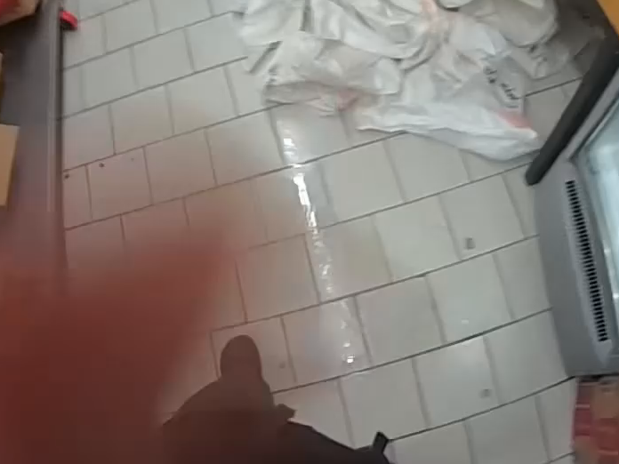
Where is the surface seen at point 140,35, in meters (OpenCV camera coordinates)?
(-0.602, -0.715, 1.833)

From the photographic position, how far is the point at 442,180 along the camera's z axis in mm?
1546

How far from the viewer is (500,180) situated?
5.188 feet

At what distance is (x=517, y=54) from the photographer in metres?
1.58

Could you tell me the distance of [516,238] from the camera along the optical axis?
1.49m

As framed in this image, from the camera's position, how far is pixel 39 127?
1.60 m

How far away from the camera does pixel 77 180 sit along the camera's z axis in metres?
1.83

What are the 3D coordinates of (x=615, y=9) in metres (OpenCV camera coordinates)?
(0.563, -0.362, 0.805)

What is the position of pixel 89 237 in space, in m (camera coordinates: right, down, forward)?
(-0.736, 0.027, 1.747)

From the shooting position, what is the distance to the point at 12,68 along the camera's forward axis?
167.4 centimetres

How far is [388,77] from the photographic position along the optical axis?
5.047ft

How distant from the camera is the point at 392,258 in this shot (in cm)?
145.4
